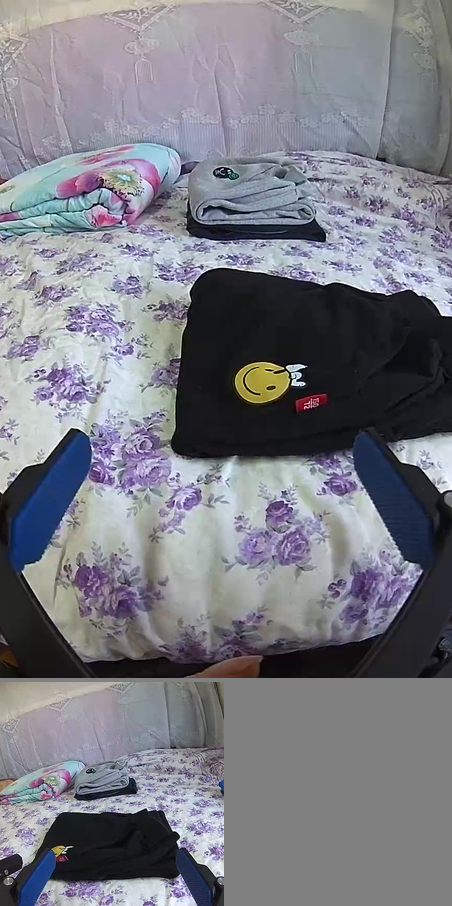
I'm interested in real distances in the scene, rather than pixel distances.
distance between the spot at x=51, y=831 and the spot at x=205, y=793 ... 56.9 centimetres
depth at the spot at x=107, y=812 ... 34.6 centimetres
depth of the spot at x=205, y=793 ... 52.9 centimetres
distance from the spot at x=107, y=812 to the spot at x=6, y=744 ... 118.9 centimetres
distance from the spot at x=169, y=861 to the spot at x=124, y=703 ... 95.9 centimetres
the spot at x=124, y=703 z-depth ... 86.2 centimetres
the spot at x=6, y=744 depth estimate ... 99.1 centimetres
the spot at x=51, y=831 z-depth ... 33.5 centimetres
